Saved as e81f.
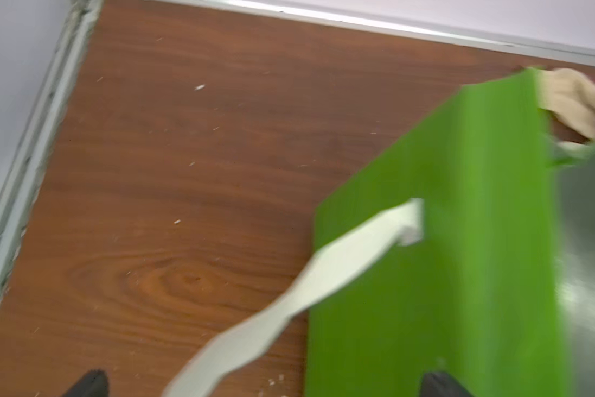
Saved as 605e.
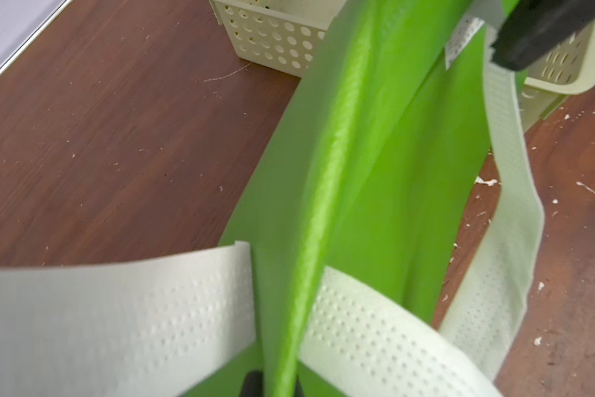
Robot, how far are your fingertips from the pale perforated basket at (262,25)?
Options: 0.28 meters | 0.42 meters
0.28 meters

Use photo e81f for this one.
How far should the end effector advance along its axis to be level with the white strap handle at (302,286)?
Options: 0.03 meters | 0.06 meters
0.06 meters

